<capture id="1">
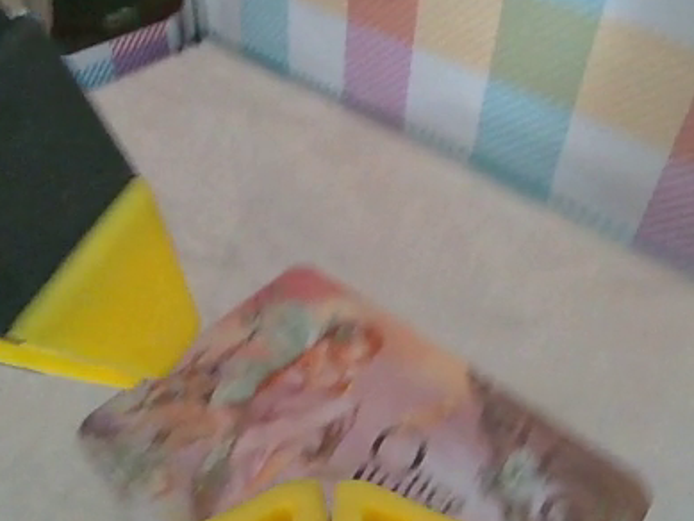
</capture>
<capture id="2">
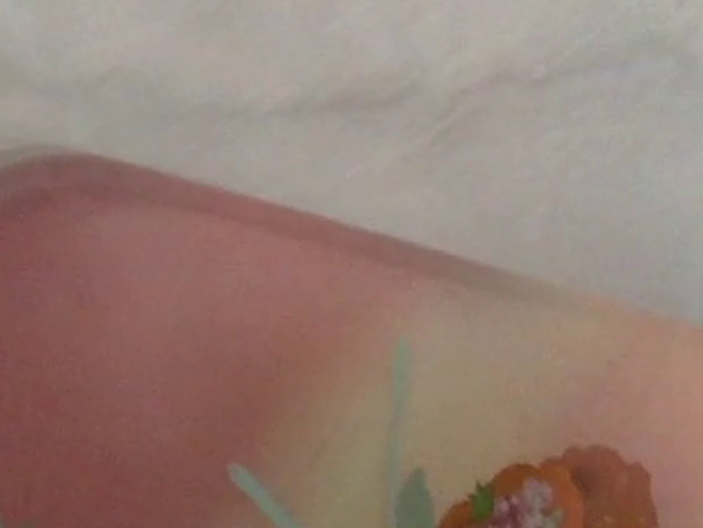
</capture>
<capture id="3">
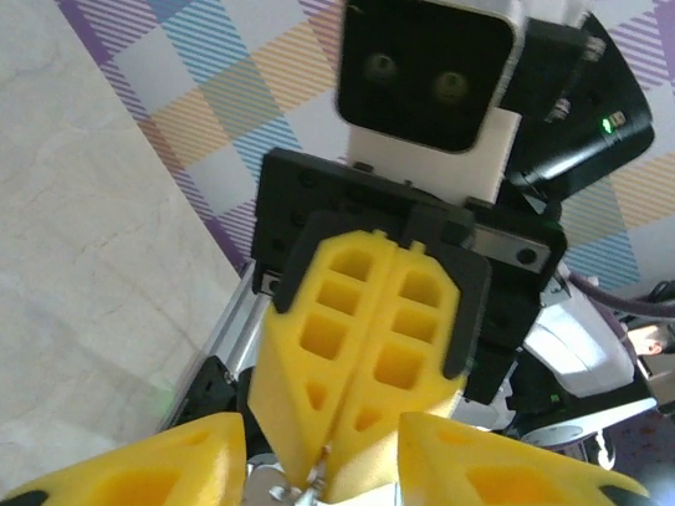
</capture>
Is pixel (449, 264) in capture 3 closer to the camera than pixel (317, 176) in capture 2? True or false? True
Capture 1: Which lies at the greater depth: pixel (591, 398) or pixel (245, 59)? Pixel (245, 59)
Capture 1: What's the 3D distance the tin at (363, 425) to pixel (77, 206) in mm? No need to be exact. Around 277 millimeters
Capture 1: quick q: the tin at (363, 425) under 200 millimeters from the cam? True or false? False
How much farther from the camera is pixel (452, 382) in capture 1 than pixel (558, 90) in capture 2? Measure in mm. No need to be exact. 195 millimeters
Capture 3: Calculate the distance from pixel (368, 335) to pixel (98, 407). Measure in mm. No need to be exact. Around 402 millimeters
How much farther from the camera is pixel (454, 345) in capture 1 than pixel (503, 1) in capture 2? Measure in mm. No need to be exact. 337 millimeters
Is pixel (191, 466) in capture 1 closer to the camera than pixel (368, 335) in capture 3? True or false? False
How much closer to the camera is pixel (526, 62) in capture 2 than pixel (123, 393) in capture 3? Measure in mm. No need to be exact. 267 millimeters
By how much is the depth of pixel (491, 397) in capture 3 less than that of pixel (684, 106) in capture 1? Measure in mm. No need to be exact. 377 millimeters
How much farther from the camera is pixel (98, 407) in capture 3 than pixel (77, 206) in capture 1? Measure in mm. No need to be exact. 313 millimeters
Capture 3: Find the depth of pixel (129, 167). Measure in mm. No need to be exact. Around 586 millimeters
